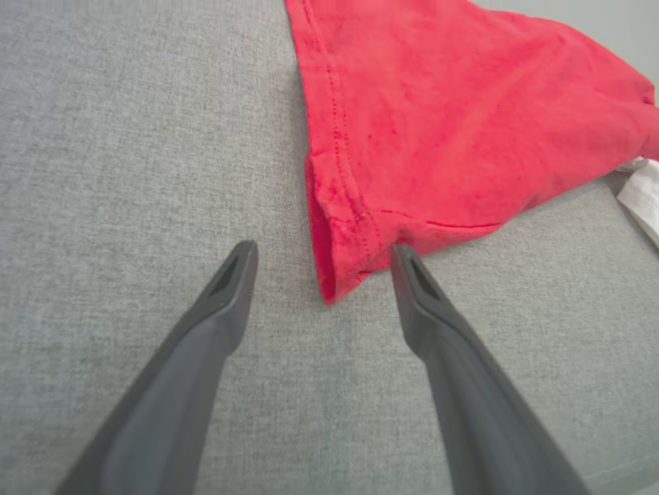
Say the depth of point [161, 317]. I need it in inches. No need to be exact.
Maybe 4 inches.

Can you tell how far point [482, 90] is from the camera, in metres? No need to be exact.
That's 0.18 metres.

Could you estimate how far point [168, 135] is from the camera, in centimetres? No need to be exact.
Maybe 13 centimetres.

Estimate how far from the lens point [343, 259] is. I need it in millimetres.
Close to 112 millimetres.

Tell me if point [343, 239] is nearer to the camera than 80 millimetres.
no

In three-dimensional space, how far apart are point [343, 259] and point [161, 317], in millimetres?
It's about 60 millimetres.

